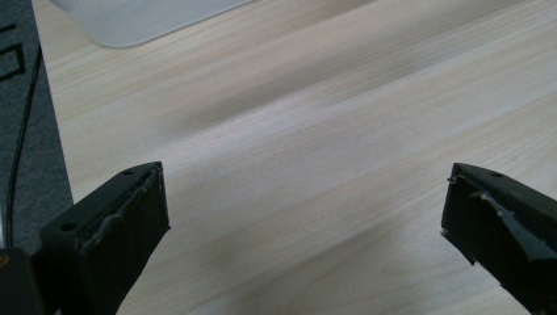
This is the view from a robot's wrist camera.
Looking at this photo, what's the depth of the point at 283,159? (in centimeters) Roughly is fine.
Approx. 13 cm.
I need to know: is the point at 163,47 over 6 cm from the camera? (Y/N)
Y.
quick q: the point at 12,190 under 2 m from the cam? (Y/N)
Y.
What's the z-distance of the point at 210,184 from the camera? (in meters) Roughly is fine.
Approx. 0.13 m.
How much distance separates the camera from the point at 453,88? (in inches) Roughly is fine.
Approx. 5 in.
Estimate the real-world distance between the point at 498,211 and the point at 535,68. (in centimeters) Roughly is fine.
Approx. 11 cm.
